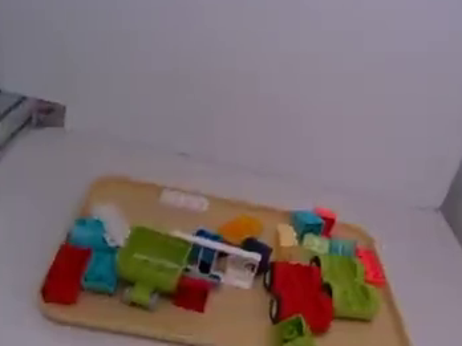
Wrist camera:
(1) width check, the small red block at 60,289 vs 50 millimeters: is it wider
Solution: No
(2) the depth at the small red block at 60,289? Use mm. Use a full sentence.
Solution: Along the camera's viewing axis, the small red block at 60,289 is 485 millimeters out.
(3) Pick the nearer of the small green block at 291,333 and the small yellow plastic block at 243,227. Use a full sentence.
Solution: Weighing the small green block at 291,333 against the small yellow plastic block at 243,227 for camera distance, the nearer is the small green block.
